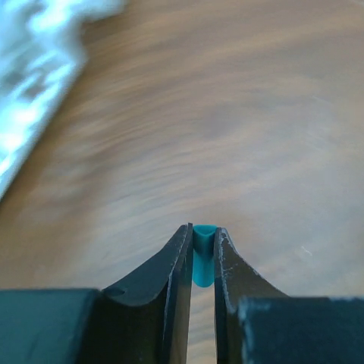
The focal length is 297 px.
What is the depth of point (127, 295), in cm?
6.8
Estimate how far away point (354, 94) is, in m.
0.260
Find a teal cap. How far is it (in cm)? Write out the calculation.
Position in the image: (202, 258)
Endpoints: (201, 287), (205, 224)
Size in pixels = sqrt((205 - 201)^2 + (287 - 224)^2) = 63 px
Actual size: about 2.9 cm
Distance from the camera = focal length * actual size / size in pixels = 297 * 2.9 / 63 = 13.7 cm
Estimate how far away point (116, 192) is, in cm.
26.4
